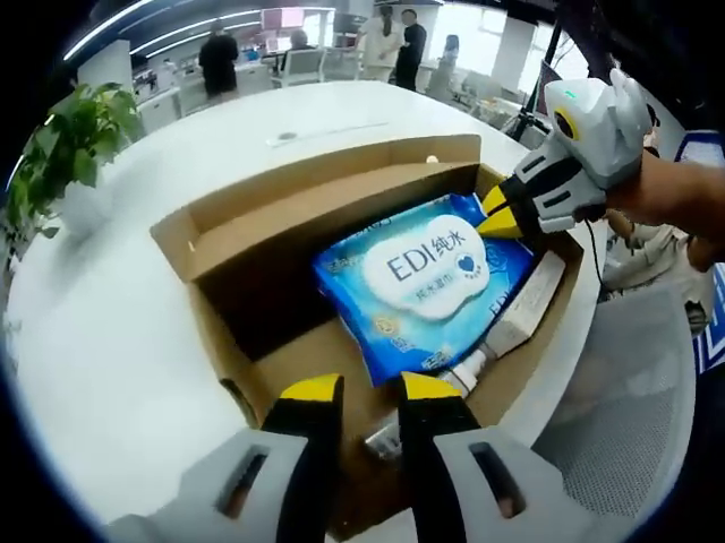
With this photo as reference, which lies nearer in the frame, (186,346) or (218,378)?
(218,378)

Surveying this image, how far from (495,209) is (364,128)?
39.2 centimetres

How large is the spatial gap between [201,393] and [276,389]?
0.073 meters

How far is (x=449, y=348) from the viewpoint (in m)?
0.149

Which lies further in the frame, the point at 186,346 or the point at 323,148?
the point at 323,148

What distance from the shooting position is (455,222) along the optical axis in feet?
0.654

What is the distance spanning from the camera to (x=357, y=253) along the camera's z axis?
0.171m

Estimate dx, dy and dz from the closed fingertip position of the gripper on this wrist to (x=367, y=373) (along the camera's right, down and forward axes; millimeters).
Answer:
(0, 31, 51)

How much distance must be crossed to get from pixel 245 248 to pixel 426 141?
275mm

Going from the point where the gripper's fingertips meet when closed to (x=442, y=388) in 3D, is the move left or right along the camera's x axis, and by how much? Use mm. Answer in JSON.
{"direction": "right", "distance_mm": 34}

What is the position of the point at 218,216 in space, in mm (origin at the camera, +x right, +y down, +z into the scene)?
(-174, -61, 227)

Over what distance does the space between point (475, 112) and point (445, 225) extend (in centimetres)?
281.6

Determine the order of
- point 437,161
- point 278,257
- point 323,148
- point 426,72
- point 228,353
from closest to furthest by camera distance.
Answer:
1. point 228,353
2. point 278,257
3. point 437,161
4. point 323,148
5. point 426,72

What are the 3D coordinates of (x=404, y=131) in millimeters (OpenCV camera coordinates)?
(76, -314, 475)

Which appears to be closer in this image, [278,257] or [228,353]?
[228,353]

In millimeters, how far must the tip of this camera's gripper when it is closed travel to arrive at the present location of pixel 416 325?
46

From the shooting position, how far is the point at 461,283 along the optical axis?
0.171 metres

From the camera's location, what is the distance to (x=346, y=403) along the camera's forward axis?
15.9cm

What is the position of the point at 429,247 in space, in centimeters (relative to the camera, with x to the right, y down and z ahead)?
(4.5, -1.8, 18.2)

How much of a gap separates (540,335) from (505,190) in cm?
12.7

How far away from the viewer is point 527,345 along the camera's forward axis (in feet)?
0.451

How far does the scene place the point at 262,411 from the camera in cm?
9.6

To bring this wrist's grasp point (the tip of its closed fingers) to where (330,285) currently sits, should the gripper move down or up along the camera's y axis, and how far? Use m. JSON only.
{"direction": "up", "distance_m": 0.040}

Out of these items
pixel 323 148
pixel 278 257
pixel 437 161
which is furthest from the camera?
pixel 323 148

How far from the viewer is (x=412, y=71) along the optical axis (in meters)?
2.541

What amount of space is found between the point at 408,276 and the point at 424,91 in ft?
15.660

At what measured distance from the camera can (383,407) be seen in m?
0.158
